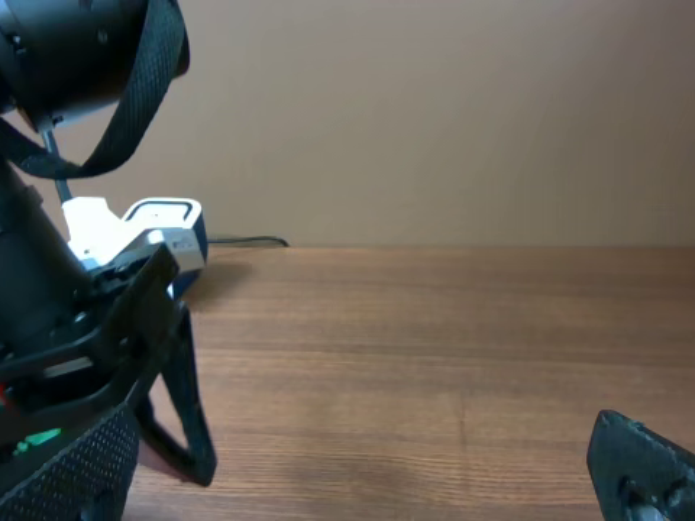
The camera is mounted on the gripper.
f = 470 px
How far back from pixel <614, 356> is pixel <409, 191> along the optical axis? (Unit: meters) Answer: 0.198 m.
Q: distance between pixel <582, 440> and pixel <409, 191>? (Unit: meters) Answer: 0.365 m.
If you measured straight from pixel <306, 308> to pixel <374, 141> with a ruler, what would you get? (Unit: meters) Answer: 0.228 m.
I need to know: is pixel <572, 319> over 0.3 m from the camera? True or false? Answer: True.
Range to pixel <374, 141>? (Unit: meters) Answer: 0.580 m.
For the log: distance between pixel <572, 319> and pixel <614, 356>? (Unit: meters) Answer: 0.062 m.
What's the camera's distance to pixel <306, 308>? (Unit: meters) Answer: 0.499 m.
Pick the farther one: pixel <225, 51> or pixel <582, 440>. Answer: Pixel <225, 51>.
